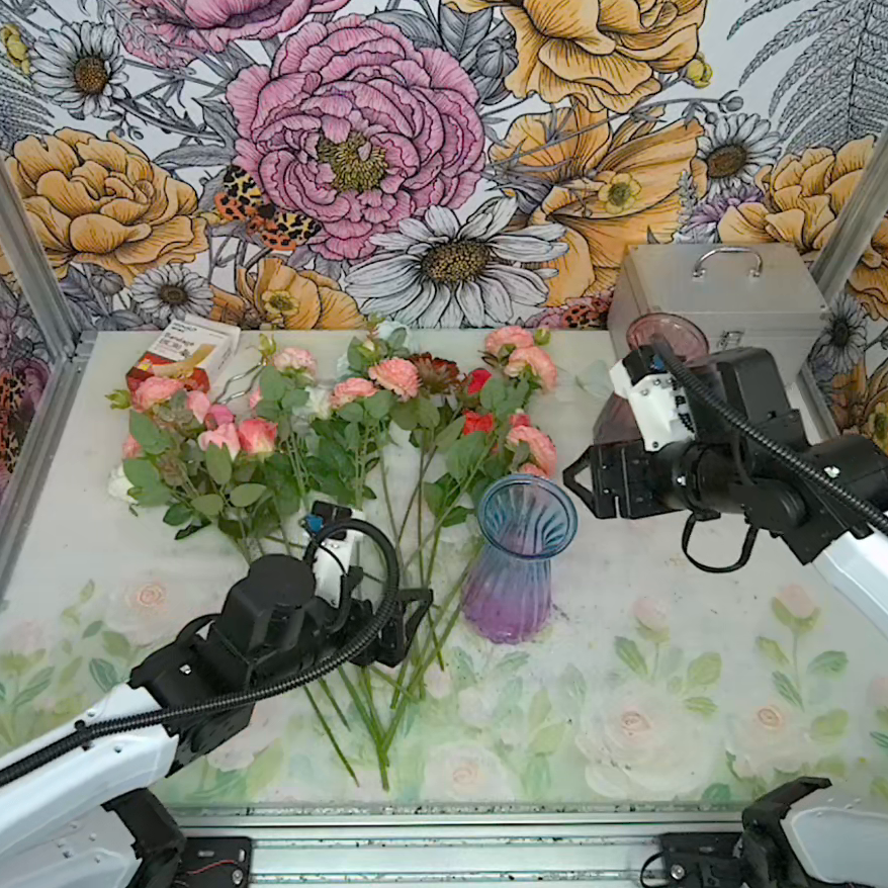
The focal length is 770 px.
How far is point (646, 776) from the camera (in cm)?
82.1
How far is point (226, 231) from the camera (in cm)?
113.5
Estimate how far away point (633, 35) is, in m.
0.917
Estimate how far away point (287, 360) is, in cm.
111.7
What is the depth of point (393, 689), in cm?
87.4
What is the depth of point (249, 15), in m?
0.898
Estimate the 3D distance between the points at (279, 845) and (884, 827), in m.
0.548
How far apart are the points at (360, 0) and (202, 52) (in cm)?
20.1
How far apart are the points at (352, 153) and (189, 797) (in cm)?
79.9
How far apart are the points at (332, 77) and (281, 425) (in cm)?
45.9
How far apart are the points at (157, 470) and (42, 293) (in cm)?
38.2
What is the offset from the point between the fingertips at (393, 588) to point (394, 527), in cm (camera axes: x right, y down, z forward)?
-0.1, -3.2, 19.6
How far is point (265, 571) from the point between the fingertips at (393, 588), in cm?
21.2
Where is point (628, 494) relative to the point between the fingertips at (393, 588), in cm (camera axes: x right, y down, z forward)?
19.9, -11.6, -15.3
